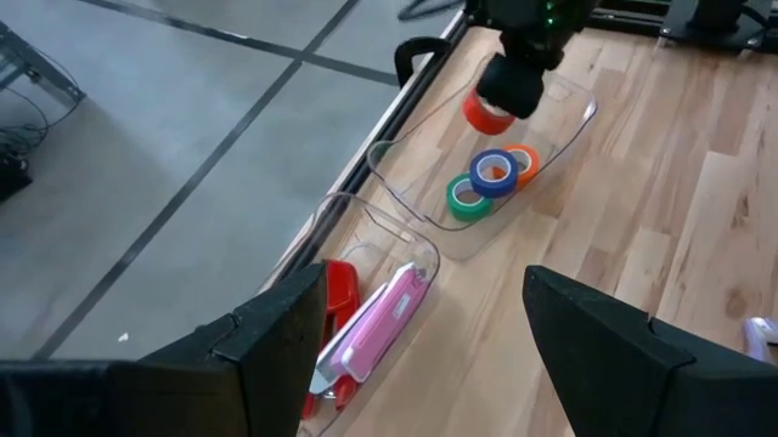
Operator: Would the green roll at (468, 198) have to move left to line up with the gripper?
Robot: yes
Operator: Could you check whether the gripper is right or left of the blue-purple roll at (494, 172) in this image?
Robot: left
